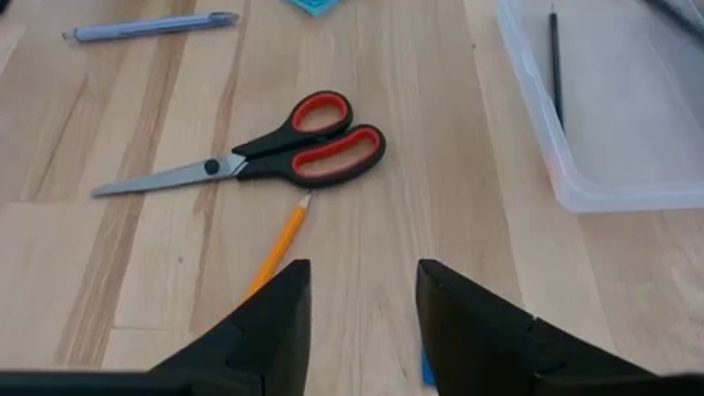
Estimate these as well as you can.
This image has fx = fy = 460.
Operator: Looking at this photo, what's the depth of the orange pencil near (280, 247)? I need it in cm. No need to be exact.
Robot: about 28cm
Operator: what is distance of the red-handled scissors near (290, 153) to the camera
I need it in cm. No need to be exact.
Robot: about 31cm
Operator: Checking: how far is pixel (9, 185) from my camera right now? I need it in cm. No need to be exact.
Robot: about 29cm
Operator: pixel (173, 312) or pixel (418, 96) nearer to camera
Robot: pixel (173, 312)
Operator: Estimate the distance between the camera and pixel (699, 251). I need it in cm. No need to be exact.
Robot: about 30cm
Operator: From the camera, how far is pixel (79, 363)? I need it in cm. No need to be exact.
Robot: about 24cm
Operator: How far from pixel (9, 185) is pixel (503, 272)? I need it in cm. No need to be exact.
Robot: about 32cm
